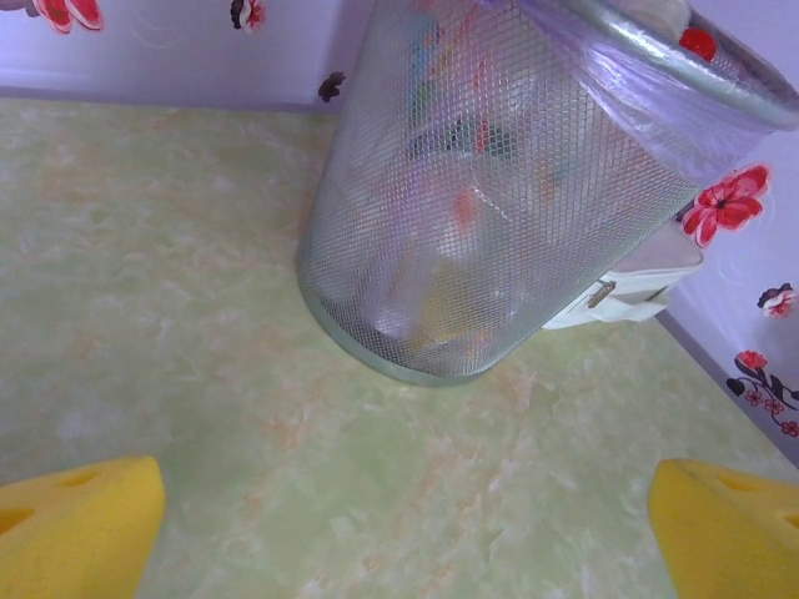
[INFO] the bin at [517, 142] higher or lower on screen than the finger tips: higher
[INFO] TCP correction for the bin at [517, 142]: right by 5.2 cm, up by 2.3 cm
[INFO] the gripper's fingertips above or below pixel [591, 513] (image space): above
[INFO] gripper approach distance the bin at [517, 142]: 17.5 cm
